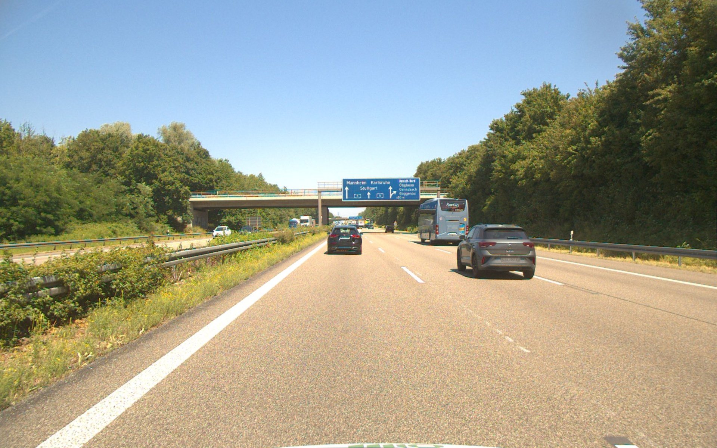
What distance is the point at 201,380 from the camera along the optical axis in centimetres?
594

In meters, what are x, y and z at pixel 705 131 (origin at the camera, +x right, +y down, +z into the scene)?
(16.57, -4.12, 29.33)

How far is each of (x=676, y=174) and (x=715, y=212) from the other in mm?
4177

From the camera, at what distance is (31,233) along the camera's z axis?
71340mm

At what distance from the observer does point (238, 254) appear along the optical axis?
23868 mm

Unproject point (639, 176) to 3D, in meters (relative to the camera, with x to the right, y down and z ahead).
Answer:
(16.78, -2.56, 36.70)

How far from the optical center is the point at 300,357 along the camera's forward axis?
6.98 meters

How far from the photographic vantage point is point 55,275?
346 inches

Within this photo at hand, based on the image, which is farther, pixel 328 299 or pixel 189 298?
pixel 328 299

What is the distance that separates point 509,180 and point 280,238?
3414 cm

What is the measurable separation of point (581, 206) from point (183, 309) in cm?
4094

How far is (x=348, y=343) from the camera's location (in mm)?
7872

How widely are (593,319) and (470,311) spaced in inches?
81.7

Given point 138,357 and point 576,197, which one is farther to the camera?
point 576,197

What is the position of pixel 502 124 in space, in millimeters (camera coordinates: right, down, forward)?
(17780, -11727, 77493)

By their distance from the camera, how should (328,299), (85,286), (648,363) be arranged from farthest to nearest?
(328,299), (85,286), (648,363)

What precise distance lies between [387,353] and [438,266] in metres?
15.4

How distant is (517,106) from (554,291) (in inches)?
2256

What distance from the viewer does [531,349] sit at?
7.51 m

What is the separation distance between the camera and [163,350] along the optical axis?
24.2 feet

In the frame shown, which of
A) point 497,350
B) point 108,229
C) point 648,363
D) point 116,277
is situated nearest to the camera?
point 648,363

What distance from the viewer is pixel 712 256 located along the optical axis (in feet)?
72.1

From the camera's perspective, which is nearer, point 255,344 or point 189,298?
point 255,344
